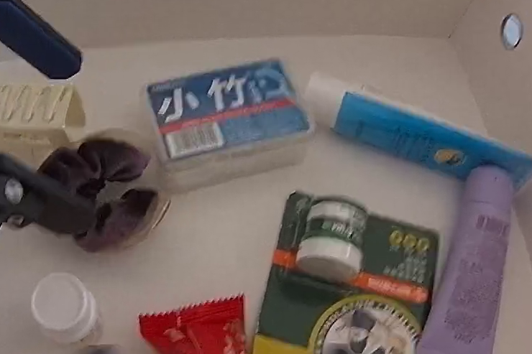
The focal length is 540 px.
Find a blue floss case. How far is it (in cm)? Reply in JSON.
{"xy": [230, 120], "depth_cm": 26.5}
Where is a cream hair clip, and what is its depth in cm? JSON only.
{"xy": [14, 113], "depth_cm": 24.6}
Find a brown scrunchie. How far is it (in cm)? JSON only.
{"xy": [108, 189], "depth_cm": 24.2}
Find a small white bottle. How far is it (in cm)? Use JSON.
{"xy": [65, 307], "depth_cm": 20.8}
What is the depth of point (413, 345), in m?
0.25
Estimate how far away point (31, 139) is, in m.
0.25
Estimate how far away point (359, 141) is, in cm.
29.1
